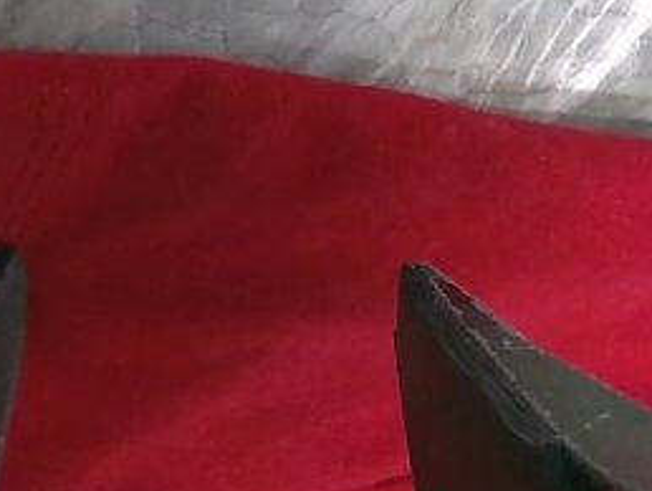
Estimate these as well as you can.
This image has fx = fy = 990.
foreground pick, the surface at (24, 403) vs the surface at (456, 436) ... The surface at (456, 436).
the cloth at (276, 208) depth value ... 0.16 m.
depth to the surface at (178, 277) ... 0.16 m.
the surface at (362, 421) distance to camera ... 0.20 m.
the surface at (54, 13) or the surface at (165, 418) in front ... The surface at (54, 13).
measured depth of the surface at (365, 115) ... 0.16 m.
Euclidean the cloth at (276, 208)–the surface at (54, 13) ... 0.05 m.
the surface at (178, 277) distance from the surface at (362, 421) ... 0.06 m.
